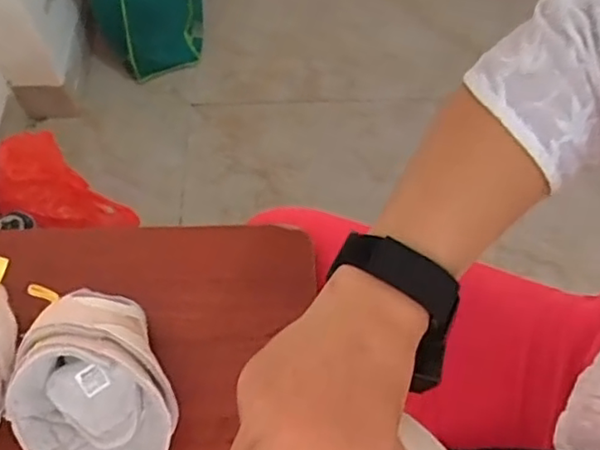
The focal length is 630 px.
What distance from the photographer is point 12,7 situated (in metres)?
1.045

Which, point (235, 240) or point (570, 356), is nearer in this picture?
point (570, 356)

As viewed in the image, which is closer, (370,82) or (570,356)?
(570,356)

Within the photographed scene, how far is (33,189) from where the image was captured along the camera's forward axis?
1026 millimetres

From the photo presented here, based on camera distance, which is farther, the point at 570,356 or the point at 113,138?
the point at 113,138

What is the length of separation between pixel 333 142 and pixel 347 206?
146 millimetres

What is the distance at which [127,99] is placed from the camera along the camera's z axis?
4.342 ft

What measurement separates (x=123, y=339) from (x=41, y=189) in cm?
65.6

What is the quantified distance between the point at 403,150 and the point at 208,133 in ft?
1.298

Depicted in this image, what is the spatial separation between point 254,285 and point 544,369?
0.235 m

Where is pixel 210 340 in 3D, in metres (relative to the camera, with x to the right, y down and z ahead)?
(-0.074, 0.093, 0.527)

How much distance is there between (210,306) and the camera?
54.3 cm

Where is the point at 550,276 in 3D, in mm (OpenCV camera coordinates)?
(444, 88, 1177)

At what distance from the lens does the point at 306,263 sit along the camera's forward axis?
54.9cm

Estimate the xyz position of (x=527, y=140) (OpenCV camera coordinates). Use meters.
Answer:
(0.119, -0.045, 0.339)

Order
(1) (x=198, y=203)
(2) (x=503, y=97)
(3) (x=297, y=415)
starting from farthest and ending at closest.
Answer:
(1) (x=198, y=203) → (2) (x=503, y=97) → (3) (x=297, y=415)

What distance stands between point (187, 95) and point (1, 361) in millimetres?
945

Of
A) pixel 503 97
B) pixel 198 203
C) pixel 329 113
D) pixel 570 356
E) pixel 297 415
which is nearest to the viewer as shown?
pixel 297 415

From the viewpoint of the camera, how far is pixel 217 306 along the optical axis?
0.542 metres

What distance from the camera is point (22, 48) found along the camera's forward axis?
1.122m

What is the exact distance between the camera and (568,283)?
118.3cm

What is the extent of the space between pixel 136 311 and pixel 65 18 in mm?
918

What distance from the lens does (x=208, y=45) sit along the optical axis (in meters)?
1.357
